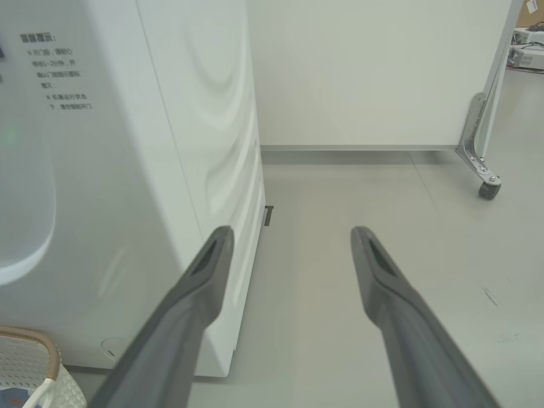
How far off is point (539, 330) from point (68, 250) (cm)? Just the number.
70.5

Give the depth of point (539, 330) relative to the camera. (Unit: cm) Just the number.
48.5

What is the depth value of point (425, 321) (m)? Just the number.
0.069

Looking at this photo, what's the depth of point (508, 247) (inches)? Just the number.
25.1

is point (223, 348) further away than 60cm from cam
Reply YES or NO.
NO

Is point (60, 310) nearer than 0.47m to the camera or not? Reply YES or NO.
YES

